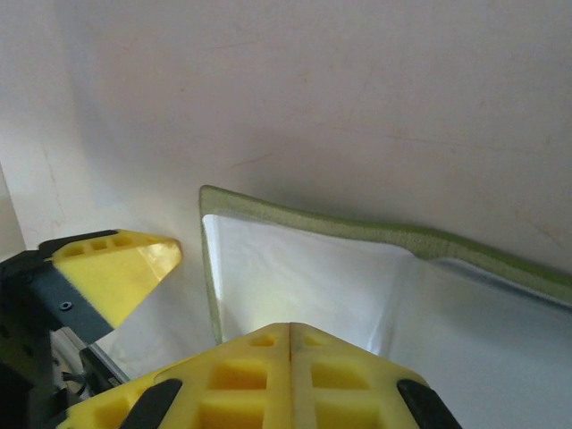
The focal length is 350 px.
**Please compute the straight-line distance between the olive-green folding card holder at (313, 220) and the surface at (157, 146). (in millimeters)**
About 109mm

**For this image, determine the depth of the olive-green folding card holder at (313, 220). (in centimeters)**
About 12.8cm

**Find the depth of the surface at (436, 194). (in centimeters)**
About 10.1cm

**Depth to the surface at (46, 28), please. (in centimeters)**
About 24.3cm

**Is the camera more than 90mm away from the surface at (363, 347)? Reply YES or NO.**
YES

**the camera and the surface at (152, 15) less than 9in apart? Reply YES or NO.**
YES

